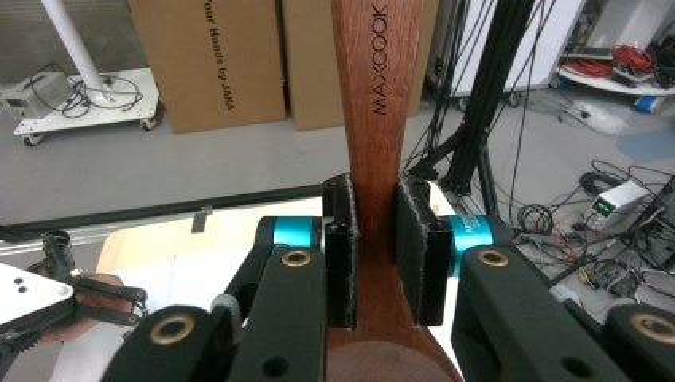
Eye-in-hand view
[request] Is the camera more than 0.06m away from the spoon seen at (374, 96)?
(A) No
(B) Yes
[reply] (B)
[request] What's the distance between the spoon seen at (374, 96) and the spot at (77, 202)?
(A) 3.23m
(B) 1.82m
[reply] (B)
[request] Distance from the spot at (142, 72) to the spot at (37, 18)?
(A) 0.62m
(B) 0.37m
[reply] (A)
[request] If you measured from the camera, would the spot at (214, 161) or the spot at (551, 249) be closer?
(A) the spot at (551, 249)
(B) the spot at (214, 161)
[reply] (A)
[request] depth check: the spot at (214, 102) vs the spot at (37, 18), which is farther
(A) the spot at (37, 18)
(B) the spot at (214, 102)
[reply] (A)
